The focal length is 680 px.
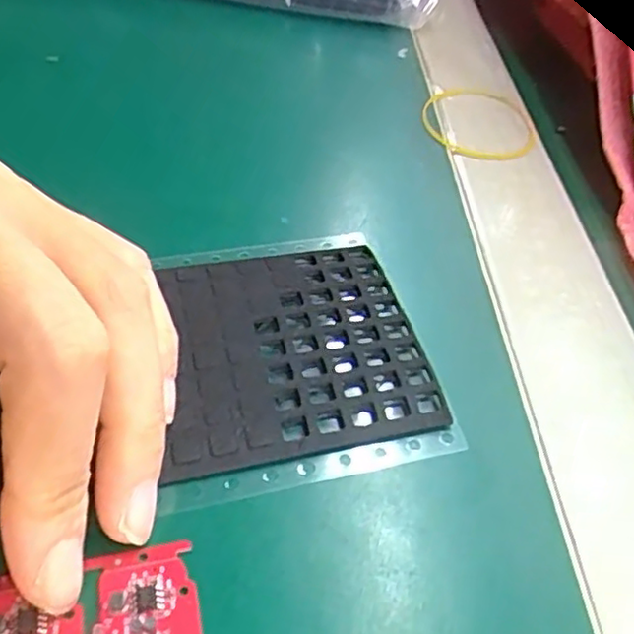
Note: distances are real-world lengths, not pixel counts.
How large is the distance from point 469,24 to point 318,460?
262 millimetres

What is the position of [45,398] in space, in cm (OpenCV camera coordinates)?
(-4.7, 1.4, 11.6)

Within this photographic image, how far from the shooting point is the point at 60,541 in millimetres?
128

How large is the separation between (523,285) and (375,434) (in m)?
0.078

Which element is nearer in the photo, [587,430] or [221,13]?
[587,430]

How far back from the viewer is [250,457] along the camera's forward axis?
0.159 meters

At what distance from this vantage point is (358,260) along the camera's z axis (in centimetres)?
20.5

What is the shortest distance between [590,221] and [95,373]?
19.5cm

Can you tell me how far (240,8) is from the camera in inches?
13.22

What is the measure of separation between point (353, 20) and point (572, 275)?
185 millimetres

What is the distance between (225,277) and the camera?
0.196m

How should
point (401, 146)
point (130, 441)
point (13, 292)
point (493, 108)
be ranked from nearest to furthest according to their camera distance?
point (13, 292)
point (130, 441)
point (493, 108)
point (401, 146)

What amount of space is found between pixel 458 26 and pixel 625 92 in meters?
0.110

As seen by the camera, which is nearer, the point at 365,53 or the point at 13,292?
the point at 13,292

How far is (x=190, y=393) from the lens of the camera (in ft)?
0.545

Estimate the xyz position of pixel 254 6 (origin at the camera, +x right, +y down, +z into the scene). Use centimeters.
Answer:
(-3.1, -15.3, 33.4)

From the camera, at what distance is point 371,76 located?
335 millimetres

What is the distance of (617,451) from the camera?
0.172 m

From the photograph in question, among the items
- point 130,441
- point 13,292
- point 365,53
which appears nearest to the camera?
point 13,292

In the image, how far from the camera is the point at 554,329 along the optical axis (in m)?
0.202

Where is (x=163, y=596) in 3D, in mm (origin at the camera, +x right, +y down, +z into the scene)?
(-31, 56, 137)

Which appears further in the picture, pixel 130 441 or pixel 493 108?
pixel 493 108

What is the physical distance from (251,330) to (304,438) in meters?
0.036
